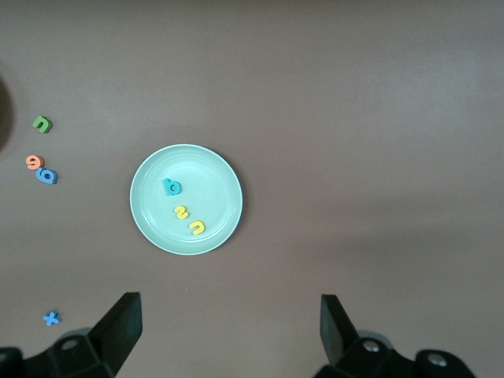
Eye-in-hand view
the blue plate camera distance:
554 mm.
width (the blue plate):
197 mm.
